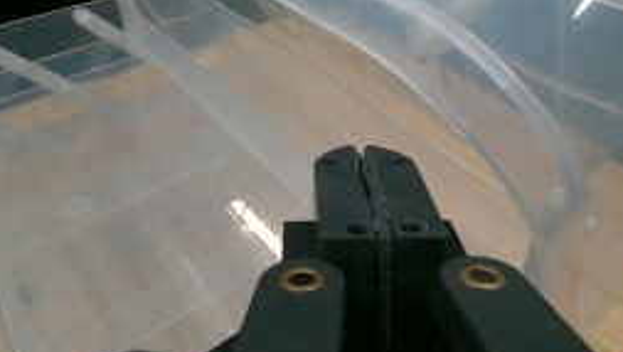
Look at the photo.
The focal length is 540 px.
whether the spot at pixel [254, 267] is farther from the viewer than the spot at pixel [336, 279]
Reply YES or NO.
YES
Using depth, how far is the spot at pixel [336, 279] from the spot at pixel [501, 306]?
0.021 meters
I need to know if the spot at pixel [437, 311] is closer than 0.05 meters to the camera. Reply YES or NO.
NO
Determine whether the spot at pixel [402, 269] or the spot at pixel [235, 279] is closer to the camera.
the spot at pixel [402, 269]
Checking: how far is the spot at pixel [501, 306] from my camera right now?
0.065 meters
